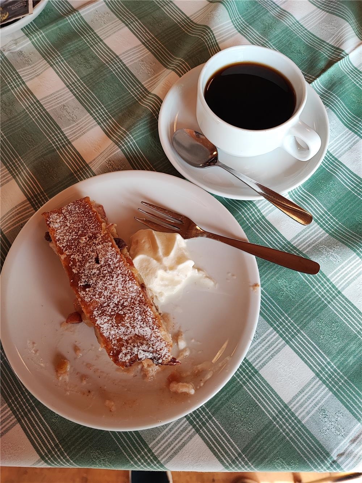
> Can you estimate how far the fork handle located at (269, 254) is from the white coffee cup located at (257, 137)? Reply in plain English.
A string stretched from the white coffee cup located at (257, 137) to the fork handle located at (269, 254) would measure 0.088 m.
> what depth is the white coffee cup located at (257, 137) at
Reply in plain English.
The depth of the white coffee cup located at (257, 137) is 0.365 m.
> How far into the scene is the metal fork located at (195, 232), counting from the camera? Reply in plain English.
The depth at the metal fork located at (195, 232) is 0.382 m.
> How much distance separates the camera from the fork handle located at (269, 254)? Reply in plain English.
Measured from the camera, the fork handle located at (269, 254) is 0.379 m away.
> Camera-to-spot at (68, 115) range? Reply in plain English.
Relative to the camera, the spot at (68, 115) sits at a depth of 0.440 m.
